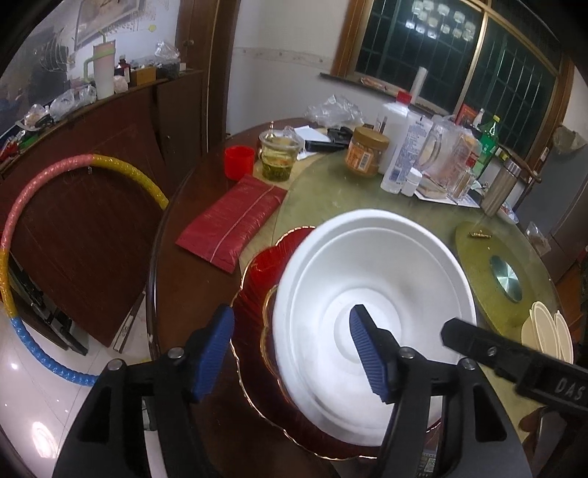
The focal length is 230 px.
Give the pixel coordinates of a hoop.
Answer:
(37, 221)

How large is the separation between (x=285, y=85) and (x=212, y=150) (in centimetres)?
131.7

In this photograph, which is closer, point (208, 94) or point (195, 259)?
point (195, 259)

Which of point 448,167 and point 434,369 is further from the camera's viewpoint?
point 448,167

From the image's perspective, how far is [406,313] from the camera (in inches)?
6.66

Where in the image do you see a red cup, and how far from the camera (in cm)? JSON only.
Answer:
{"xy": [239, 162], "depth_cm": 34.9}

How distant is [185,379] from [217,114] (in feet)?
5.631

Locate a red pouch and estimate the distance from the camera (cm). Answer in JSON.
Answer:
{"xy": [235, 217], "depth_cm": 28.8}

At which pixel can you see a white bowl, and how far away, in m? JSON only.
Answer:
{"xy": [375, 279], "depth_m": 0.174}

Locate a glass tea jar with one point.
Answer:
(279, 154)

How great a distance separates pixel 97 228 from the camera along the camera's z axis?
628 mm

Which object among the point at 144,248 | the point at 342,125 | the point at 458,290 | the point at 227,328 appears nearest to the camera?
the point at 227,328

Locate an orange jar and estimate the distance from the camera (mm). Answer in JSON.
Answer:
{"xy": [368, 151], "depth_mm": 357}

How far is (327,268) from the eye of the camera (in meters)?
0.150

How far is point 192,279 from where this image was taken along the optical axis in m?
0.237

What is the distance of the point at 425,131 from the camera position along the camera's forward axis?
11.72 inches

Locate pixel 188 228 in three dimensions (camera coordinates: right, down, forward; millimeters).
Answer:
(-130, -25, 263)

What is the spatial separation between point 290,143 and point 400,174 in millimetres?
200

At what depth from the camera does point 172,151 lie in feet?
3.407

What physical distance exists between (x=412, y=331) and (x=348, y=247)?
9.5cm

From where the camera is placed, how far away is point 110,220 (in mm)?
688

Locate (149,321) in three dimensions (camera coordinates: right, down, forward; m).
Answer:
(-0.149, 0.076, 0.196)

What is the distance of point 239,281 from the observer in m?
0.244
